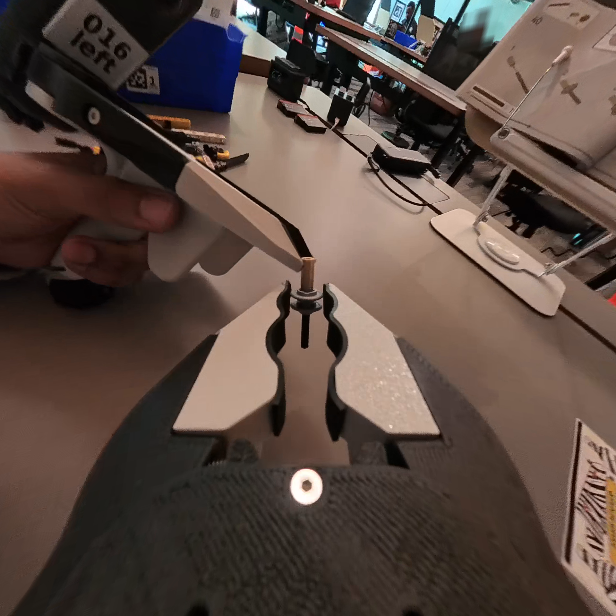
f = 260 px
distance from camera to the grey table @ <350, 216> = 36.2 centimetres
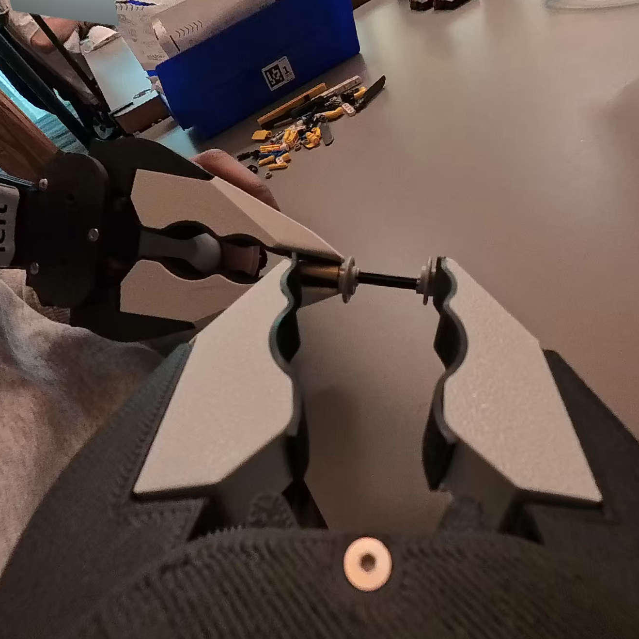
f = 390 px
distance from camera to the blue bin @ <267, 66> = 51.9 centimetres
